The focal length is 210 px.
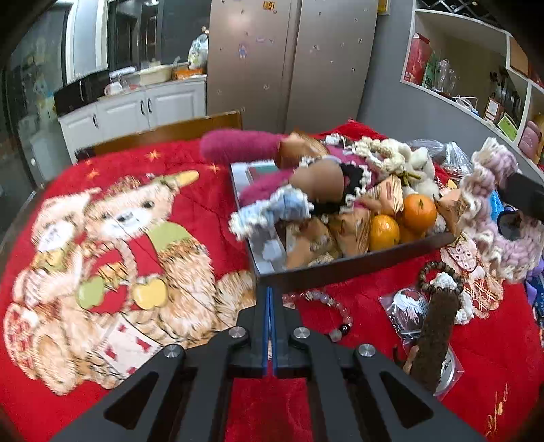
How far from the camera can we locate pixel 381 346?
0.134m

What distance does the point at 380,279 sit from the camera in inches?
7.10

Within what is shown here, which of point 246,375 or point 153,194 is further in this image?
point 153,194

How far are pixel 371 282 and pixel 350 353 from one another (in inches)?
5.10

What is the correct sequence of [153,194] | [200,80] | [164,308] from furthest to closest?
[200,80] → [153,194] → [164,308]

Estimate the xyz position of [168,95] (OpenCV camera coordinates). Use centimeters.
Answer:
(-69.6, -98.1, 110.4)

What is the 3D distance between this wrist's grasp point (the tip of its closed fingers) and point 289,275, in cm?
2.0

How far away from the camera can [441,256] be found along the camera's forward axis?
0.676 ft

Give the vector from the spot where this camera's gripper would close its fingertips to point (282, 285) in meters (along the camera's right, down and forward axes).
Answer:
(0.011, 0.002, 0.019)

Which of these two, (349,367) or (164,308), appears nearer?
(349,367)

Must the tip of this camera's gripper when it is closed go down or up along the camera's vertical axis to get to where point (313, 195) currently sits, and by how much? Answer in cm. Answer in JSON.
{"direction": "up", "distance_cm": 6.3}

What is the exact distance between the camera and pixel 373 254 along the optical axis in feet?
0.499

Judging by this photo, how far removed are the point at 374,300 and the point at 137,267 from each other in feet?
0.718

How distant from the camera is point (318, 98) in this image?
96.8 cm

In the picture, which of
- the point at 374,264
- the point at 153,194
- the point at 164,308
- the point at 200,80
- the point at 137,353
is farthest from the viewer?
the point at 200,80

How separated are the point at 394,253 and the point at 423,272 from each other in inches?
2.45

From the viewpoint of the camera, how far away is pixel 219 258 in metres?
0.181

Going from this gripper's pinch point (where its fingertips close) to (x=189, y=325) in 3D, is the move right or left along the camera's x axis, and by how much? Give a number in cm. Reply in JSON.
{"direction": "left", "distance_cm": 5.8}

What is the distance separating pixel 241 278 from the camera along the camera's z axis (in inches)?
6.68

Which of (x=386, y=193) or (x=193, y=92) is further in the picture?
(x=193, y=92)

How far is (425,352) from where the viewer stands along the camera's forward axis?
0.103 m

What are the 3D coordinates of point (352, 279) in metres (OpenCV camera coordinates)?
(0.078, 0.042, 0.179)

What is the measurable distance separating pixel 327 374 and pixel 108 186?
1.109 feet

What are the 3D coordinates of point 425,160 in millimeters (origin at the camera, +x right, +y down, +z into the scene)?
(221, -104, 216)

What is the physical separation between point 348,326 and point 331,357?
100mm

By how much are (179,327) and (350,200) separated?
164 millimetres

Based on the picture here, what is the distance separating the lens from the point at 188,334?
0.133 m
